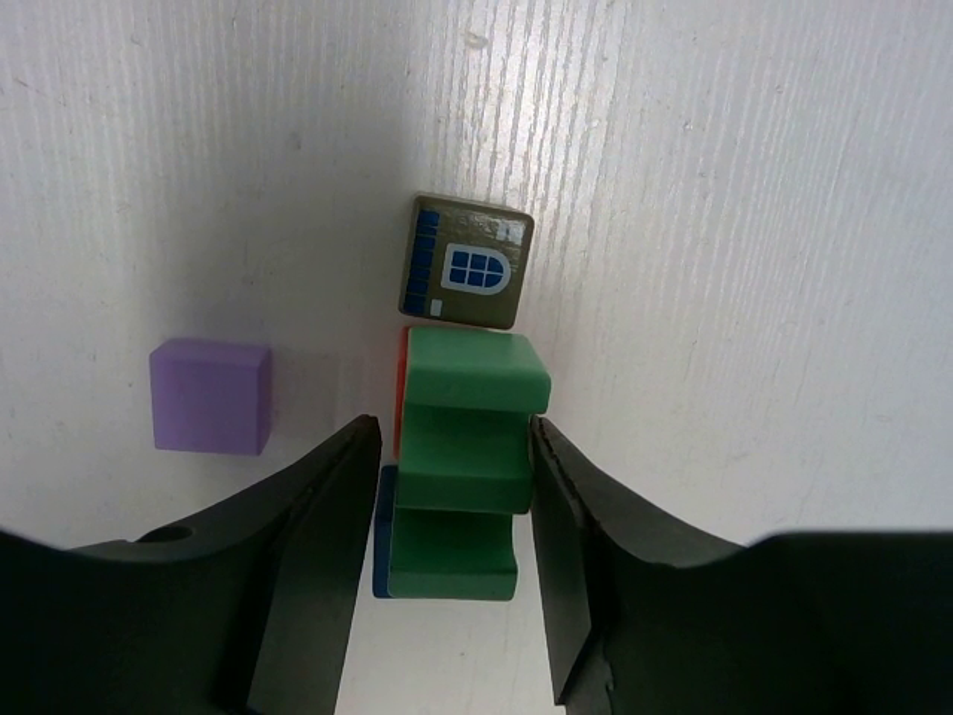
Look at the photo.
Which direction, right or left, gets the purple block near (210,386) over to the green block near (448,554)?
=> right
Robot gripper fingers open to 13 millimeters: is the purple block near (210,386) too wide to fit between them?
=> yes
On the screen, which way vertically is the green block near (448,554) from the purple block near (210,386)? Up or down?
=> down
